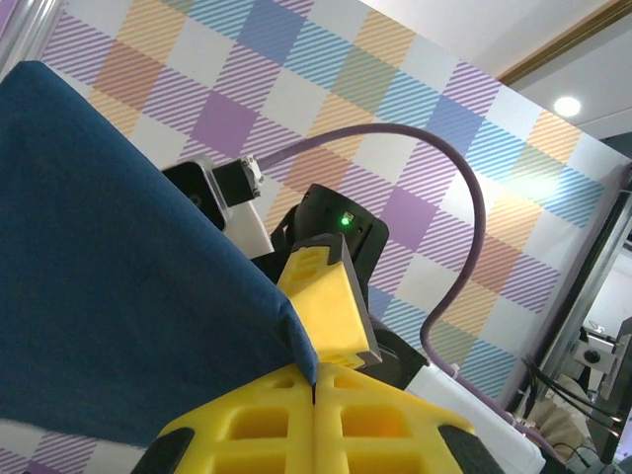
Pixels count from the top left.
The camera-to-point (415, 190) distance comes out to 26.7 inches.
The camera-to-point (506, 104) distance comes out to 26.5 inches.
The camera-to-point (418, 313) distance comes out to 27.4 inches.
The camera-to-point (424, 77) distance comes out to 25.9 inches.
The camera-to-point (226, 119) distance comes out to 25.5 inches.
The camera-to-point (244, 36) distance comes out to 25.1 inches.
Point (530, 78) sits 93.5 inches from the camera.
